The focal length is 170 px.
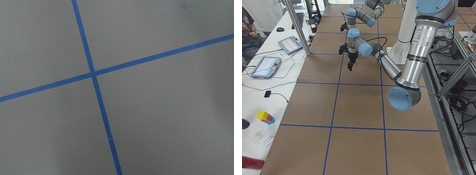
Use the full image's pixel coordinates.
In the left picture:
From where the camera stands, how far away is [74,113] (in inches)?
13.91

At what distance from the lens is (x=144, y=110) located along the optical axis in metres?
0.351

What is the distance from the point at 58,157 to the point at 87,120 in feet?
0.316

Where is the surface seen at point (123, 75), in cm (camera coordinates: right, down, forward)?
(1.4, -2.6, 35.5)

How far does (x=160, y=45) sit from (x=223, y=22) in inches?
5.53

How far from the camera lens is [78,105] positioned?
0.354 m

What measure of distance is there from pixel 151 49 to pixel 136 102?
11.6cm

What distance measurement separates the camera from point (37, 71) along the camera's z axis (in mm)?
358

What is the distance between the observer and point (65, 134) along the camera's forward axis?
0.352 m

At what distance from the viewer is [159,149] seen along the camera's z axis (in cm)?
34.7

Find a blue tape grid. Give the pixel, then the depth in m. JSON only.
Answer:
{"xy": [93, 73], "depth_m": 0.356}

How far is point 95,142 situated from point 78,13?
0.274m

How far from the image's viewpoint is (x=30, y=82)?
35.8 cm

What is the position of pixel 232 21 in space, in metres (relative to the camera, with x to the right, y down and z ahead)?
(0.243, -0.141, 0.354)

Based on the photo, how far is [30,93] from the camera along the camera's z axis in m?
0.357
